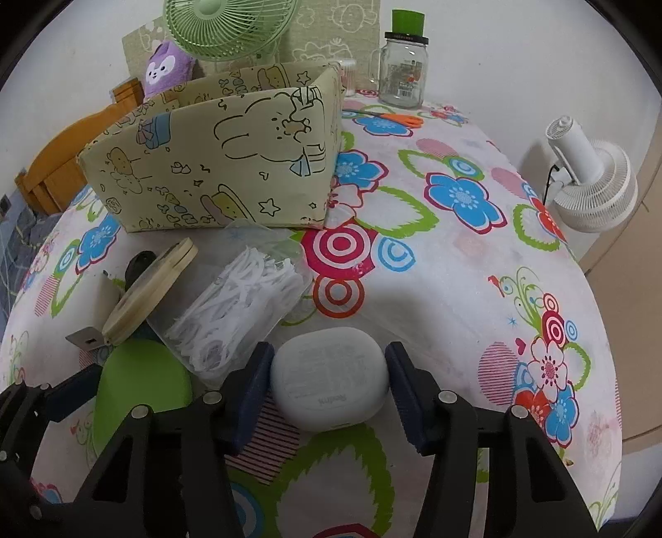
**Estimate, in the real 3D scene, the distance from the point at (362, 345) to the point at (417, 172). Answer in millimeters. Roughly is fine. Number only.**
188

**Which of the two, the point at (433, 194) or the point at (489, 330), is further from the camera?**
point at (433, 194)

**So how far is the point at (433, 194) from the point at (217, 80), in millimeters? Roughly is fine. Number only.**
252

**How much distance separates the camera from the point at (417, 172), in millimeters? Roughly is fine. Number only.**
219

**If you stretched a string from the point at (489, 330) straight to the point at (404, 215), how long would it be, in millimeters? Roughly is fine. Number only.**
103

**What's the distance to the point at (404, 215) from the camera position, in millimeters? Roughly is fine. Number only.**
183

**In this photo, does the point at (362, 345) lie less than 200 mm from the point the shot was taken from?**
yes

